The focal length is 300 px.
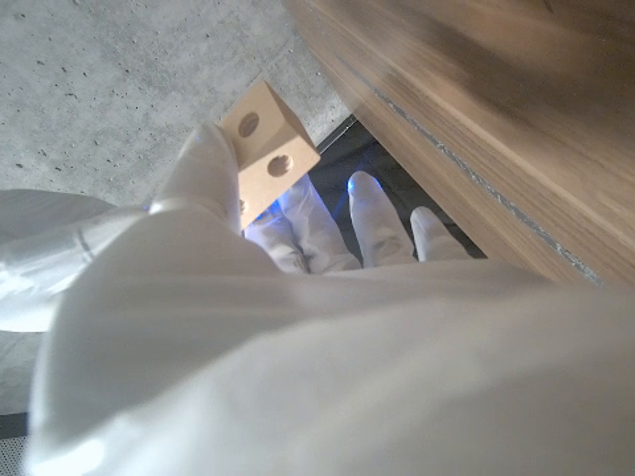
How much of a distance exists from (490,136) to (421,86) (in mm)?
82

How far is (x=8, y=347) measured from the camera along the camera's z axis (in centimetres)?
92.3

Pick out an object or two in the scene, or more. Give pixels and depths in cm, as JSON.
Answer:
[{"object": "block", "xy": [263, 150], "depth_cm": 12.2}]

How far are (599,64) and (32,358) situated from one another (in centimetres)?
141.1

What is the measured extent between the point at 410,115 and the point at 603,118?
0.240m

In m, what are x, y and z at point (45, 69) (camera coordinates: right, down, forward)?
(-0.467, -0.267, 0.546)

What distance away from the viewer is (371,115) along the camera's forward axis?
551 millimetres

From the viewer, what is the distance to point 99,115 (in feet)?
2.039

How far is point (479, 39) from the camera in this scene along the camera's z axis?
0.150 m

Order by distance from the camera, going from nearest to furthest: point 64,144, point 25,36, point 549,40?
1. point 549,40
2. point 25,36
3. point 64,144

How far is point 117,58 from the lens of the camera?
22.58 inches

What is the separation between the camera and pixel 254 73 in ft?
2.234

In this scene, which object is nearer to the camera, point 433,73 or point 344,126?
point 433,73

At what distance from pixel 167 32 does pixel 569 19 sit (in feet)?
2.165

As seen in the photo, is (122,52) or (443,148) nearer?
(443,148)

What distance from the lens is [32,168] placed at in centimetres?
63.9

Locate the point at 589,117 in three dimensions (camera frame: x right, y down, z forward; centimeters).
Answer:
(11.6, -4.7, 12.0)

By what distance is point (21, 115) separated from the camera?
0.575 m
